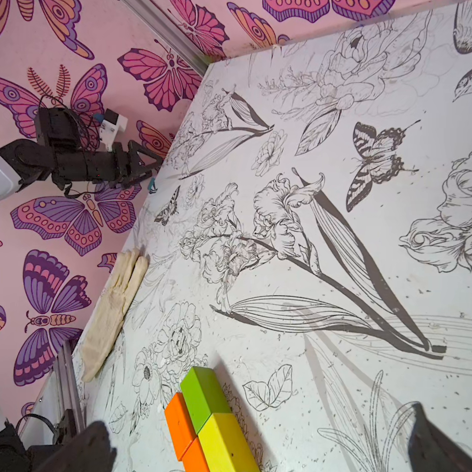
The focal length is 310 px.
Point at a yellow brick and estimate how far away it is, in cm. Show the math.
Location: (233, 465)
Edges: (206, 461), (248, 446)
Size in pixels = √((248 − 206)² + (461 − 446)²) = 45 px
Real size ≈ 4.1 cm
Depth = focal length × real size ÷ size in pixels = 310 × 4.1 ÷ 45 = 28.2 cm
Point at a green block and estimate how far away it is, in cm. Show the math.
Location: (202, 391)
Edges: (186, 404), (221, 388)
Size in pixels = √((221 − 186)² + (404 − 388)²) = 38 px
Real size ≈ 4.0 cm
Depth = focal length × real size ÷ size in pixels = 310 × 4.0 ÷ 38 = 32.6 cm
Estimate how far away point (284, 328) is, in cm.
31.2
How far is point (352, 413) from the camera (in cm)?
24.0
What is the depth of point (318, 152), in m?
0.357
